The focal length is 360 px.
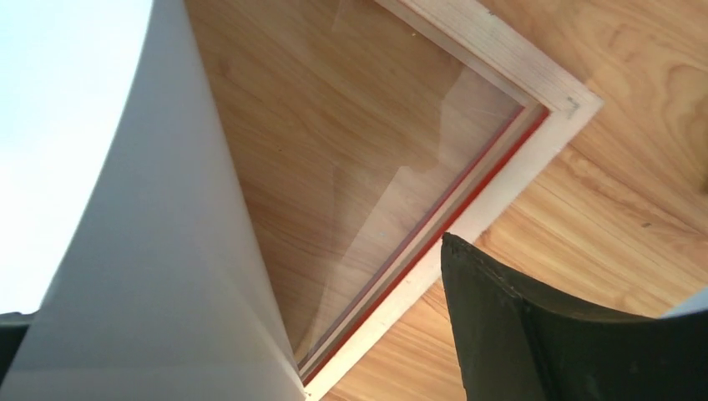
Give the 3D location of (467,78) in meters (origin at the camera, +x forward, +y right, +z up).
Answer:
(0.163, 0.054, 0.055)

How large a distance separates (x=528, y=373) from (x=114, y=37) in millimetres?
195

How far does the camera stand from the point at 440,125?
174 mm

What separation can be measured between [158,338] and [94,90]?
5.40 inches

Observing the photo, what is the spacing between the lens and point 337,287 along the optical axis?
228mm

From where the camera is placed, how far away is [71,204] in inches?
7.77

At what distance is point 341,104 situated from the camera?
170mm

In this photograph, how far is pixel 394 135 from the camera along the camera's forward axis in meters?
0.177

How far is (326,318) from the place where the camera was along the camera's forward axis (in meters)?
0.241

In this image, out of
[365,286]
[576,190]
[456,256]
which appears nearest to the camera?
[456,256]

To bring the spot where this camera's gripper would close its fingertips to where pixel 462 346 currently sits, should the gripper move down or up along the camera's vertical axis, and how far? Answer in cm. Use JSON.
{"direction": "down", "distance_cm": 3.0}

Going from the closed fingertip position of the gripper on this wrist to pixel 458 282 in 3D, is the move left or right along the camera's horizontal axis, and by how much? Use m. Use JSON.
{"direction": "right", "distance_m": 0.042}

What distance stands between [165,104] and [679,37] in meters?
0.227

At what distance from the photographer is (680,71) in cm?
15.8

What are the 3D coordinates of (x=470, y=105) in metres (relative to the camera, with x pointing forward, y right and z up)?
(0.168, 0.057, 0.044)

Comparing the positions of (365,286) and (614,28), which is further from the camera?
(365,286)

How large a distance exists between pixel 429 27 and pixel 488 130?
5.8 centimetres

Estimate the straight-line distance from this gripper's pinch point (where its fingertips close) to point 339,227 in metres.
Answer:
0.056

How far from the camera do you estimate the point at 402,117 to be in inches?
6.79

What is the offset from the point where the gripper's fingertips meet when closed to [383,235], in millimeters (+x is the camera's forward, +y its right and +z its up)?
(57, 25, -3)

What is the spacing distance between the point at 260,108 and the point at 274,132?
13mm

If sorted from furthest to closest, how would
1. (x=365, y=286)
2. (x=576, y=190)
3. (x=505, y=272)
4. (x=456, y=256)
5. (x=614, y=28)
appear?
(x=365, y=286)
(x=576, y=190)
(x=614, y=28)
(x=456, y=256)
(x=505, y=272)

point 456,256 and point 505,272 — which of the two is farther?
point 456,256

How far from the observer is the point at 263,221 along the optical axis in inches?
8.06

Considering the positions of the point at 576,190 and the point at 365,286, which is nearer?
the point at 576,190

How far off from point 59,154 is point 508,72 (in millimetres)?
220

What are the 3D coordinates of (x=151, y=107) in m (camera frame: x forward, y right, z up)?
(0.165, -0.092, 0.042)
